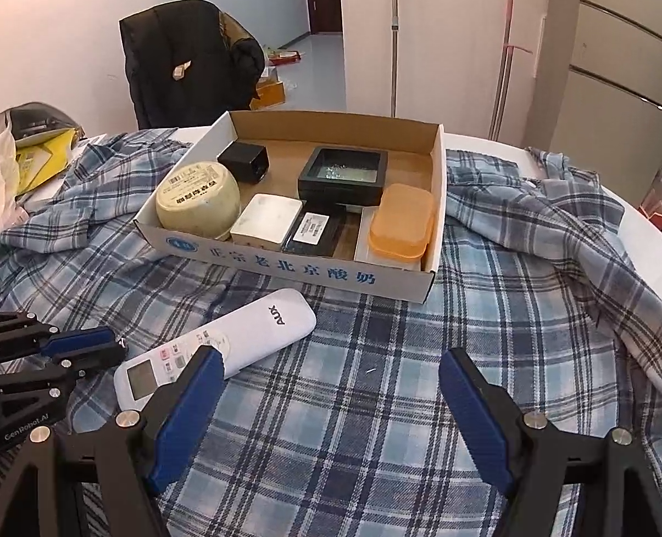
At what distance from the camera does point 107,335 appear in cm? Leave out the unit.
20.1
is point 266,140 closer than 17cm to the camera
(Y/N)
N
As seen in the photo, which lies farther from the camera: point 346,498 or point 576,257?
point 576,257
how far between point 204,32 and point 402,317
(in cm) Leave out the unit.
142.8
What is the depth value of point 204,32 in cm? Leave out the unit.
106.7
